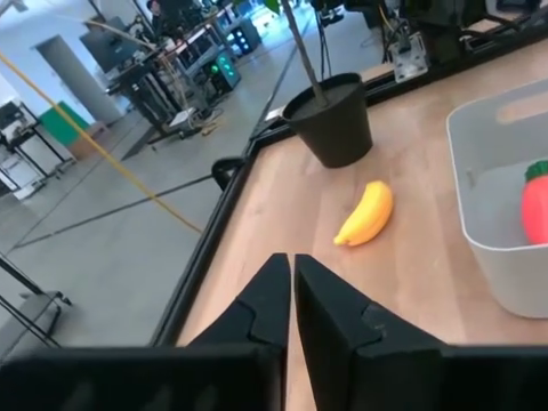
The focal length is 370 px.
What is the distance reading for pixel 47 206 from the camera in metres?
4.925

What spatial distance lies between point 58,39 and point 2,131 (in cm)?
157.5

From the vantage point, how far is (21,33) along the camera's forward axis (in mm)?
4992

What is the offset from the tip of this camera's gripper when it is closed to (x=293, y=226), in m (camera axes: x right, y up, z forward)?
(0.020, -0.008, 0.378)

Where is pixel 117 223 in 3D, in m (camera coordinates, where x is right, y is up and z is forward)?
(-1.437, -0.163, 3.320)

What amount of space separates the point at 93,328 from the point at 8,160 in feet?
14.632

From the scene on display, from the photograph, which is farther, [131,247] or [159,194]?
[159,194]

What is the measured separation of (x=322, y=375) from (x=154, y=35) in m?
4.606

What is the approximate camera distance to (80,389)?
0.035 m

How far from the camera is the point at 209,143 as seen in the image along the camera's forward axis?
3.683 metres

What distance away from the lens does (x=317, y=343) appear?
0.081 m

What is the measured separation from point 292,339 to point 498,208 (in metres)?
0.226

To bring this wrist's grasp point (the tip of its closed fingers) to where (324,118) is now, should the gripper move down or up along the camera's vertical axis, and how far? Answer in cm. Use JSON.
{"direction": "up", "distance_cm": 13.3}

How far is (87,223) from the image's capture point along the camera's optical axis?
376.4 cm

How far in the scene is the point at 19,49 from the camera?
5.019 m

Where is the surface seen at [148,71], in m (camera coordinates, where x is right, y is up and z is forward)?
(-1.386, 1.484, 4.043)

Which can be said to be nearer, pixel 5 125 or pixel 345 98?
pixel 345 98

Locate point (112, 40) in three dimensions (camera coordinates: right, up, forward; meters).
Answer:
(-1.681, 1.715, 3.774)

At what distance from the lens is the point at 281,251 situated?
18.19 inches

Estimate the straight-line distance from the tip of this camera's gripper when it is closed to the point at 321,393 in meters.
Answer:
0.037

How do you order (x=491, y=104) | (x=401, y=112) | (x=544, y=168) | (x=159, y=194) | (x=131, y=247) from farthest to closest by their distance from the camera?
(x=159, y=194) > (x=131, y=247) > (x=401, y=112) > (x=491, y=104) > (x=544, y=168)

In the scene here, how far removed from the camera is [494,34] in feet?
1.842

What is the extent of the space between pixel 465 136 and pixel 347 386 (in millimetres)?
357

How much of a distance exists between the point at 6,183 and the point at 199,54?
11.456ft

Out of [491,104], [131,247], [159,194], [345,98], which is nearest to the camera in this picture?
[491,104]

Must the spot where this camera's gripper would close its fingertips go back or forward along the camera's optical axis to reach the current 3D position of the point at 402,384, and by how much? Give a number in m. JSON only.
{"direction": "back", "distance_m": 0.064}
